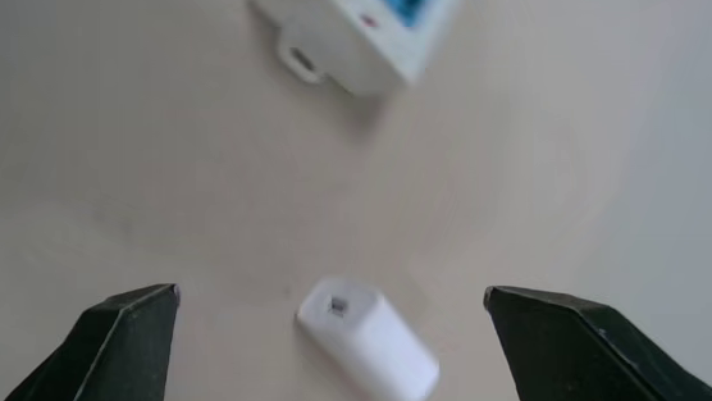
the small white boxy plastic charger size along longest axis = 6.5 centimetres.
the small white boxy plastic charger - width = 3.2 centimetres.
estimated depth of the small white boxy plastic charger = 18.8 centimetres.
